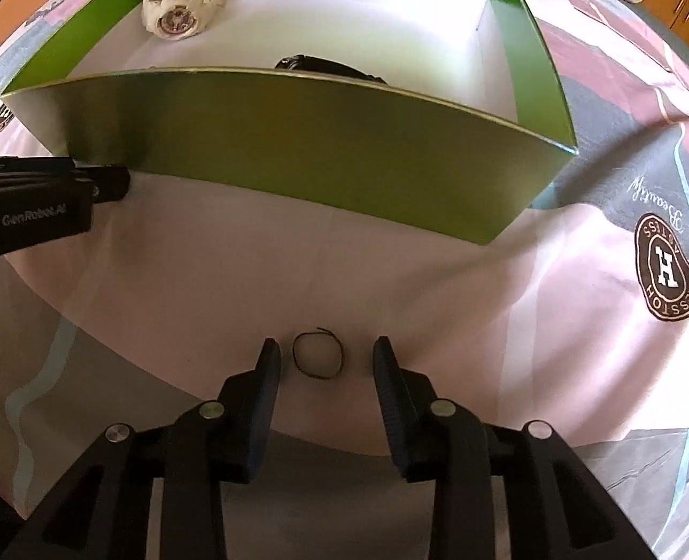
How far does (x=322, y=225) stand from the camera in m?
0.143

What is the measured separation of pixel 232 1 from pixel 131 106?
8.27 inches

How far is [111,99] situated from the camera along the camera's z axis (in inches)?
3.61

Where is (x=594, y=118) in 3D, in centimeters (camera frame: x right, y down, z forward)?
(20.1, -12.3, 18.0)

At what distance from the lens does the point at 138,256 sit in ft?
0.446

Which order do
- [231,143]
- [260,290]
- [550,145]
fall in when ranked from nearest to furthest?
[550,145]
[231,143]
[260,290]

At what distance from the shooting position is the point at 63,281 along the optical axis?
5.12 inches

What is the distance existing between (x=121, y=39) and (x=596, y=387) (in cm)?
38.9

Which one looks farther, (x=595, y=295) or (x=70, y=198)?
(x=595, y=295)

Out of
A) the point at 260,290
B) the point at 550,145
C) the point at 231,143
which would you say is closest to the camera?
the point at 550,145

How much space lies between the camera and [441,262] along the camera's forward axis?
14.1cm

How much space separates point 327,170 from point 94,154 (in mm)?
140

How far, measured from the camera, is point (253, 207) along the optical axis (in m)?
0.145

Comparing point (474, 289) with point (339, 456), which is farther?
point (474, 289)

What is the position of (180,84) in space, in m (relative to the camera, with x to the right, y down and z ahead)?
(-0.053, -0.063, 0.084)

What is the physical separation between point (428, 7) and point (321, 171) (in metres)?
0.205

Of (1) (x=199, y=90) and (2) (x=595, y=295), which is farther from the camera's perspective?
(2) (x=595, y=295)

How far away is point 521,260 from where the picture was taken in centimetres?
13.5

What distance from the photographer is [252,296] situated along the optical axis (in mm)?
134

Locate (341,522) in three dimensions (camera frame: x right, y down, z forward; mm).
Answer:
(0, 99, 108)

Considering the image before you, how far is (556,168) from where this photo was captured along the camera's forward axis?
0.274ft

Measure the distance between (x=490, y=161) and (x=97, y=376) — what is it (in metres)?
0.184

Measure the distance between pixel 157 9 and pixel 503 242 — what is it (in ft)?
0.905
